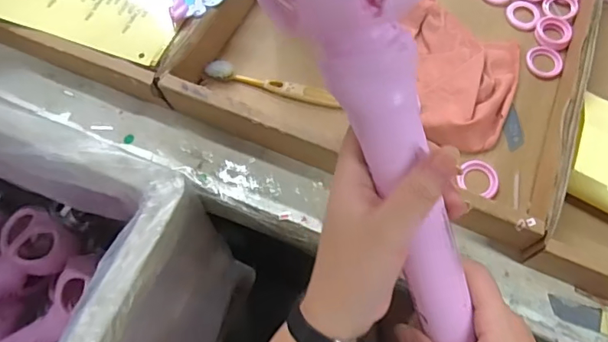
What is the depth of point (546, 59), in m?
0.503
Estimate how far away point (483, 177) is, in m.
0.436
